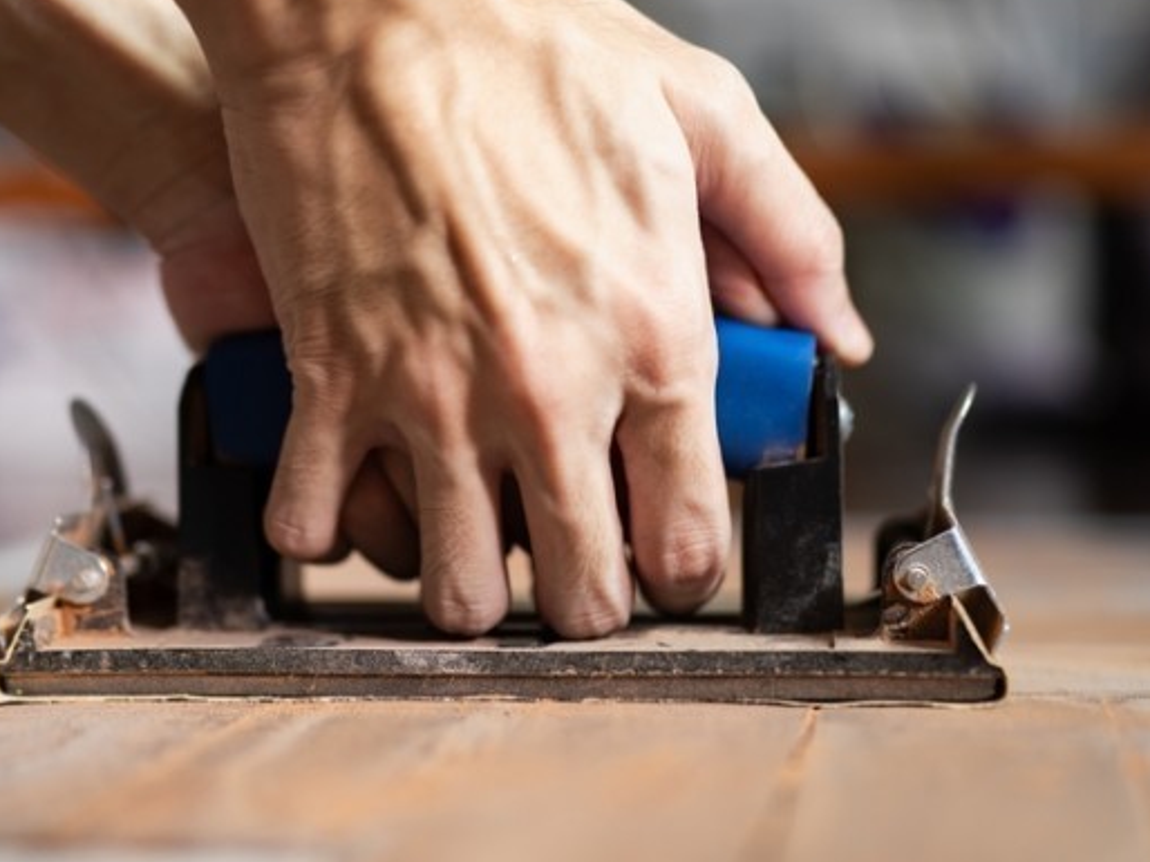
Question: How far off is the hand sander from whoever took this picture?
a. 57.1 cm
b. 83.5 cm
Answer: a

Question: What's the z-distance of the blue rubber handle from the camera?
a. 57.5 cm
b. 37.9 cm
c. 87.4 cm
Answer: a

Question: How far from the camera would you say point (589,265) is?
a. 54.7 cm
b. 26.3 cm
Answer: a

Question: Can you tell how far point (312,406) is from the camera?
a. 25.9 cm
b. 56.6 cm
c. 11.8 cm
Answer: b

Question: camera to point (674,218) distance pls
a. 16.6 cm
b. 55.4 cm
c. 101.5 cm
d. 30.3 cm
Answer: b

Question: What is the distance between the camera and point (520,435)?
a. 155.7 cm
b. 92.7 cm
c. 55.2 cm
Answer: c

